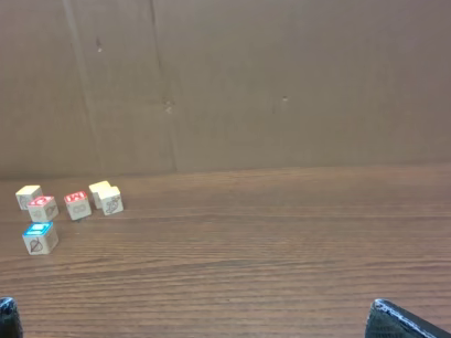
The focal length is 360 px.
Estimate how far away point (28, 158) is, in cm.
70.8
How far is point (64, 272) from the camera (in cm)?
42.6
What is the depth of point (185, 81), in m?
0.58
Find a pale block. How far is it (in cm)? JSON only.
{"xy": [43, 209], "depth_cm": 53.2}
